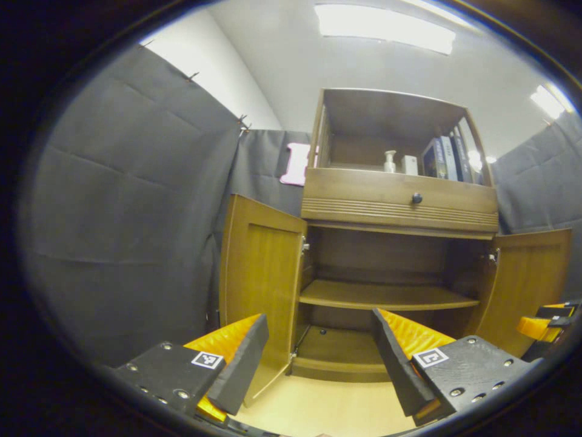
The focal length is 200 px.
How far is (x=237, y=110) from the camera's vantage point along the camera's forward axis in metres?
1.426

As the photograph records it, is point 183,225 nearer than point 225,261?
No

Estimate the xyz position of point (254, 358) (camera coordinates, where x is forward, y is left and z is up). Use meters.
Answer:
(0.096, 0.029, -0.105)

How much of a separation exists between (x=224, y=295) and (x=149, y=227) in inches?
28.54

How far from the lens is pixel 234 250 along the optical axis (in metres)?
0.252

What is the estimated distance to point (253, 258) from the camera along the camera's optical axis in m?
0.296

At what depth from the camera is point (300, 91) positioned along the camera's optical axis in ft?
5.981

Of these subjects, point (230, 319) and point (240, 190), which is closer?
point (230, 319)

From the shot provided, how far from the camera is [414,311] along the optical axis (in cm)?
61.6

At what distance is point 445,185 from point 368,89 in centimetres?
52.4

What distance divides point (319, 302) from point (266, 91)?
251.1 cm

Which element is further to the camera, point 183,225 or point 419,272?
point 183,225

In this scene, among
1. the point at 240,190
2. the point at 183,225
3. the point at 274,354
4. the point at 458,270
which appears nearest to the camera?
the point at 274,354

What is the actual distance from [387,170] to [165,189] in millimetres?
990

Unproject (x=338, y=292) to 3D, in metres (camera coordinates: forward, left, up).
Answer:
(0.540, -0.140, -0.257)

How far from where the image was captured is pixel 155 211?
73.3 cm

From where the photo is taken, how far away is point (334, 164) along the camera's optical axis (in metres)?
0.887

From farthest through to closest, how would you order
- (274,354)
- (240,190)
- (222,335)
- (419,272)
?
1. (240,190)
2. (419,272)
3. (274,354)
4. (222,335)

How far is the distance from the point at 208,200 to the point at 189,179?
18.0cm

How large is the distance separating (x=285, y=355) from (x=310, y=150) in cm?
69.7

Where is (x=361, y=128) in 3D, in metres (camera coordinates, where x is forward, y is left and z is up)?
(0.803, -0.327, 0.501)

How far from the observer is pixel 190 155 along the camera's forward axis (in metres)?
0.916

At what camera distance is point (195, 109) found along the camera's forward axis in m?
0.888
